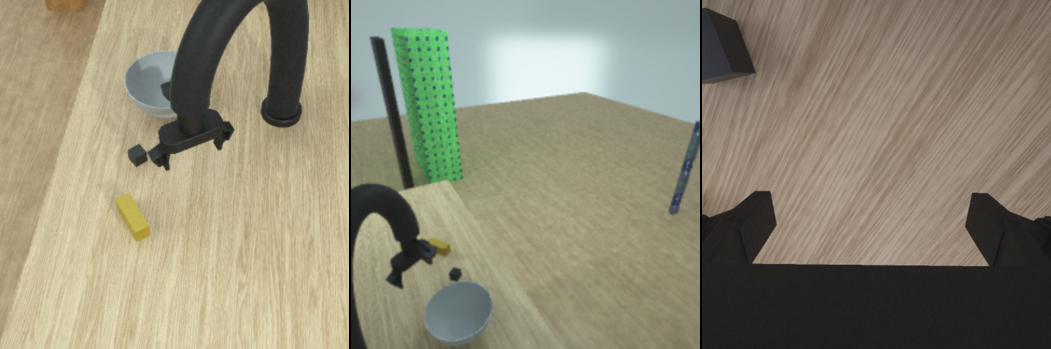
Question: the block at x=704, y=46 further from lens than point x=823, y=178
Answer yes or no.
Answer: No

Question: Distance of point x=823, y=178 relative to the block at x=704, y=46, in cm? A rough figure will do.
Answer: 10

Question: In this image, is point x=736, y=54 over 9 cm away from the camera? Answer yes or no.
Answer: Yes

Question: Is point x=828, y=226 less than 11 cm out from the lens? Answer yes or no.
Answer: No

Question: In the actual world, point x=940, y=198 is how far from point x=858, y=10, in cm? A rough figure will do.
Answer: 14

Question: Point x=883, y=140 is how far from point x=828, y=226, in cm? A rough figure will do.
Answer: 9

Question: please estimate depth for point x=940, y=198
Report lengths in cm. A rough figure will do.
Answer: 19

